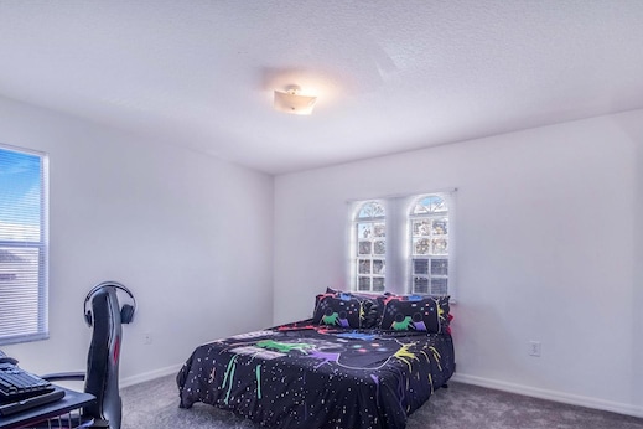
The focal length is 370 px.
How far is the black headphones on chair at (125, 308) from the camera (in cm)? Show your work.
Edges: (82, 303), (136, 303)
True size: about 25.1 cm
Apparent size = 136 - 82 = 54 px
Distance from the camera = focal length * true size / apparent size = 370 * 25.1 / 54 = 172.0 cm
